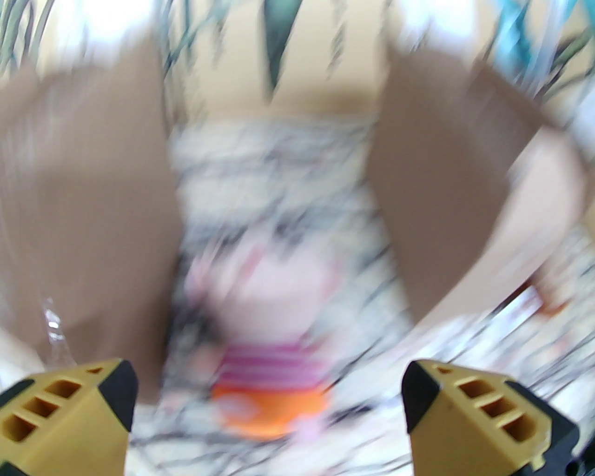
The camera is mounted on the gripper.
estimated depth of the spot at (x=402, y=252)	0.30 meters
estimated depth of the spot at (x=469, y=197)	0.19 meters
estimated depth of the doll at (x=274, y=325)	0.20 meters
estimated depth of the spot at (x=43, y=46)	0.31 meters
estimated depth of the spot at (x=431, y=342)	0.27 meters
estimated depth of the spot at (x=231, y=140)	0.46 meters
